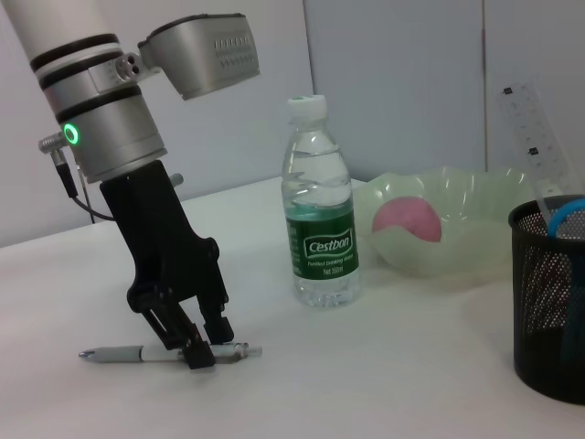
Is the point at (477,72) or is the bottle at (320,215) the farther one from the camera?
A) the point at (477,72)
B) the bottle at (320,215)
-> A)
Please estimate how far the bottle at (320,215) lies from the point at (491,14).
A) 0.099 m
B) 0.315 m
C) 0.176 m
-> B)
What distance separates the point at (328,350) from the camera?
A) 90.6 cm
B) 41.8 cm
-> B)
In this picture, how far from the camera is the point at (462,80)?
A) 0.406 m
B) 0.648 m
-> B)
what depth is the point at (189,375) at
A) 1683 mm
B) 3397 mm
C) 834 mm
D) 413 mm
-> D)
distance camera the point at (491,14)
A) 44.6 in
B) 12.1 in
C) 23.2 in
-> C)
